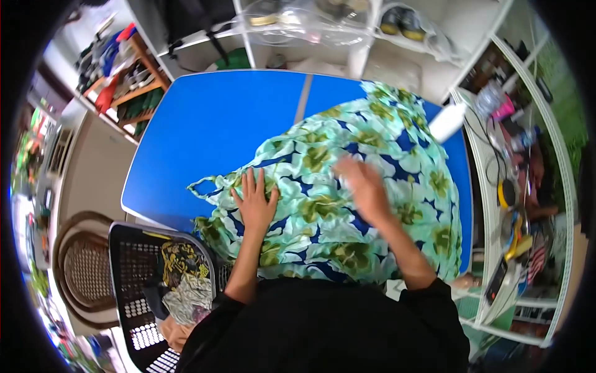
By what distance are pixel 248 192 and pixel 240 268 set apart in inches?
6.96

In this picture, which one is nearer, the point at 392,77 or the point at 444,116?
the point at 444,116

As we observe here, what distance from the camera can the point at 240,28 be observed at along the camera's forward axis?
42.2 centimetres

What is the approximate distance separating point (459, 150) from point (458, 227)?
10.72 inches

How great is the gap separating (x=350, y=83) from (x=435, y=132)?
0.327 meters

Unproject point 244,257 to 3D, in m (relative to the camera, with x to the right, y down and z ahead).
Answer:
(-0.119, 0.138, 0.357)

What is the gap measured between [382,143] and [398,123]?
9.2cm

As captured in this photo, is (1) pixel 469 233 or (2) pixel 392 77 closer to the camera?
(1) pixel 469 233

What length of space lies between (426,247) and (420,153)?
267 mm

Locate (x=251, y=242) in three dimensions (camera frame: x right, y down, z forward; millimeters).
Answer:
(-105, 108, 368)

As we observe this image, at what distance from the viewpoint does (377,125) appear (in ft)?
1.625

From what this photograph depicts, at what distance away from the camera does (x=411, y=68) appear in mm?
701

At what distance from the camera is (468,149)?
18.70 inches

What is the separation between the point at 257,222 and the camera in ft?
1.284

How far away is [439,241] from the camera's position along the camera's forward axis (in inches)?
16.41

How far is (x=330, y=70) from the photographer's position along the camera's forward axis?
0.827 meters

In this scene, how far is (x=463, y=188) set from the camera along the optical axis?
456 mm

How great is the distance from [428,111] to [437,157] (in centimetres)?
18.5

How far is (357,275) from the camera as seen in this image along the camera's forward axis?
0.383 meters

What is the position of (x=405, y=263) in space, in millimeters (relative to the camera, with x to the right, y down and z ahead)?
(204, 146, 318)
